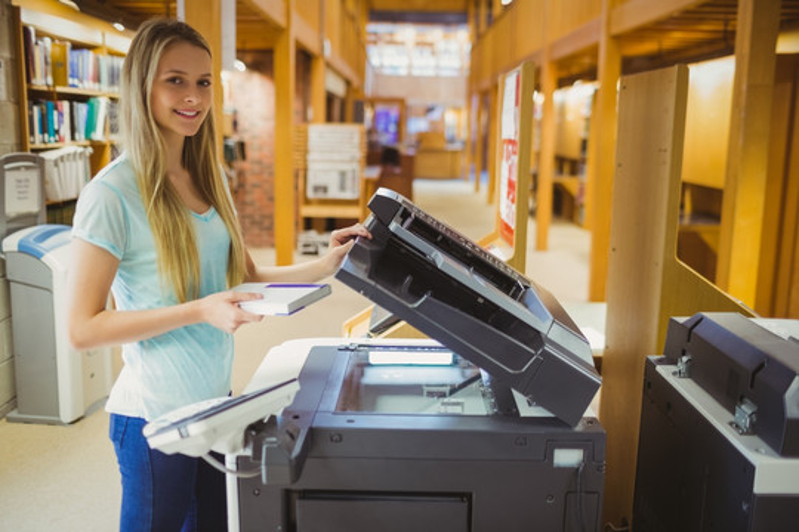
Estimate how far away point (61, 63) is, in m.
5.21
